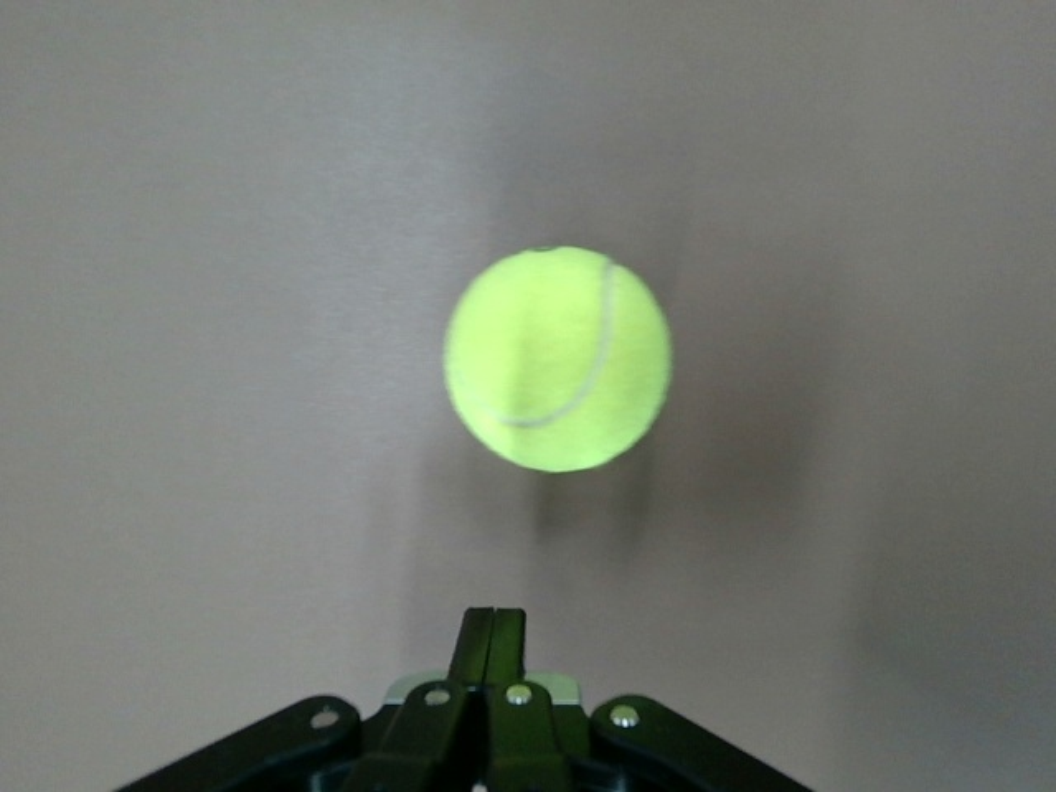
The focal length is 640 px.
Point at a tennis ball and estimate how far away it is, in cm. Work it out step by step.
Pixel: (558, 339)
Edge pixels: (444, 359), (670, 359)
Size in pixels = 670 - 444 = 226 px
Real size ~ 6.6 cm
Distance from the camera = focal length * real size / size in pixels = 640 * 6.6 / 226 = 18.7 cm
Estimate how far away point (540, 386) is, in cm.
17.7
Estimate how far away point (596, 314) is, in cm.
17.7
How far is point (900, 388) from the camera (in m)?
0.218
